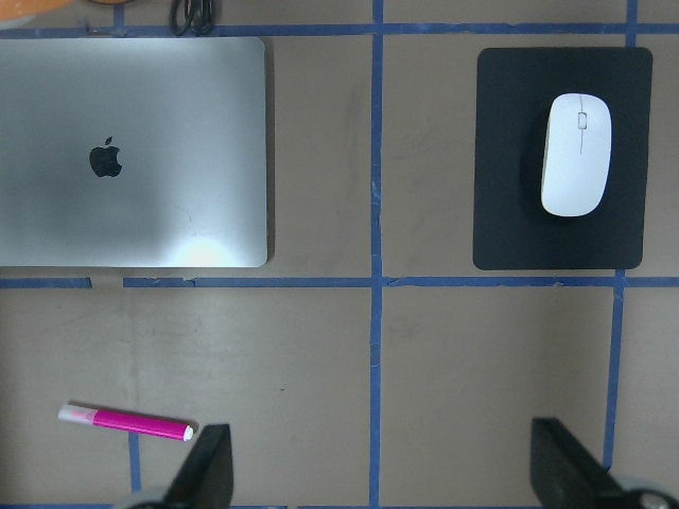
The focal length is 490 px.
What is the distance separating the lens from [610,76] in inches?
17.89

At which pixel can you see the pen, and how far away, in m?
[126, 420], 0.490 m

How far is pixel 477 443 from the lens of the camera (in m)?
0.496

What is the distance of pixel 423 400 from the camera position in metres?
0.491

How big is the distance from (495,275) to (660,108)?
8.51 inches

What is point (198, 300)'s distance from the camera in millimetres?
483

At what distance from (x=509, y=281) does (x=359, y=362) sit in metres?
0.166

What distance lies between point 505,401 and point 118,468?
0.398 metres

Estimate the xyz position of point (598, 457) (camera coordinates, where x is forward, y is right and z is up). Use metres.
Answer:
(0.496, 0.259, -0.205)

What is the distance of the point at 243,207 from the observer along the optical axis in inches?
18.38

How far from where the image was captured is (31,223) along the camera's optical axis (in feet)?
1.537

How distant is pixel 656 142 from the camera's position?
46.1 centimetres

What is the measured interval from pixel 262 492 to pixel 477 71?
1.523 feet

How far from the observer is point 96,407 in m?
0.497

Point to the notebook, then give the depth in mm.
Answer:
[133, 148], 461 mm

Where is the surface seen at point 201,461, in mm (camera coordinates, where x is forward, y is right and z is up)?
(122, -35, -51)

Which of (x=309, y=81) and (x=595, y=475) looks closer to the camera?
(x=595, y=475)

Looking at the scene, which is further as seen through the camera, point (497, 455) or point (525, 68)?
point (497, 455)

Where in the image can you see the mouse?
(575, 155)

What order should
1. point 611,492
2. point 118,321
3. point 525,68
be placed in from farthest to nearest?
point 118,321 → point 525,68 → point 611,492
